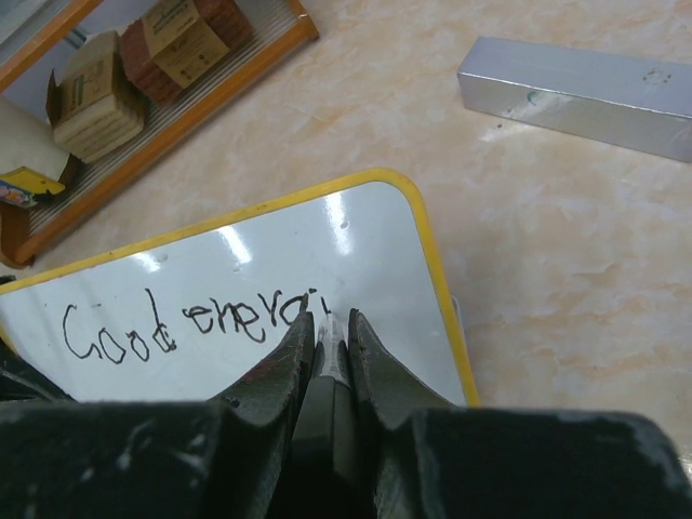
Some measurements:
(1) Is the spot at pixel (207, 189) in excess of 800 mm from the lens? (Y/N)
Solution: N
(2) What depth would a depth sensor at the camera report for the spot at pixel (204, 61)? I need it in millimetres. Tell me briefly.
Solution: It's roughly 499 mm from the lens.
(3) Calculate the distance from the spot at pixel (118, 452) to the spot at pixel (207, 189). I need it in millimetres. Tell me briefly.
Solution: Somewhere around 468 mm.
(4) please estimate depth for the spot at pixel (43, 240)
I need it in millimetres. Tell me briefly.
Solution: Roughly 539 mm from the viewpoint.
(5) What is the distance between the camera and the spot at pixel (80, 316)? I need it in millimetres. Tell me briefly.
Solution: Looks like 260 mm.
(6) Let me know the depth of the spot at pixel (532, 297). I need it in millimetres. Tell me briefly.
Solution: Depth: 292 mm.
